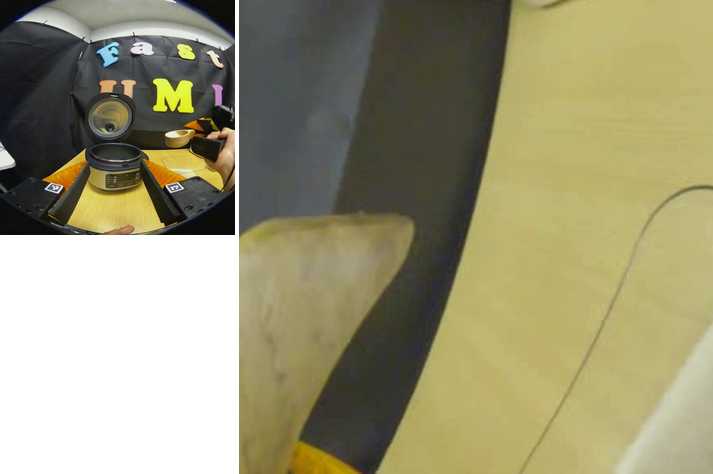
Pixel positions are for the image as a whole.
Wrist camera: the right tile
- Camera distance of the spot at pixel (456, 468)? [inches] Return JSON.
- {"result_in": 22.0}
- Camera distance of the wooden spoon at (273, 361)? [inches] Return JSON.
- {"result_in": 3.2}
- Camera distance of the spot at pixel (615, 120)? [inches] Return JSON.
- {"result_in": 18.4}
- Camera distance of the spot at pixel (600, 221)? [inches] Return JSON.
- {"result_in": 18.4}
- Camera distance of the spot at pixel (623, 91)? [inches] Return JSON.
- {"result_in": 18.0}
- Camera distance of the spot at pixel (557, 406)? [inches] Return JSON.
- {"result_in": 17.9}
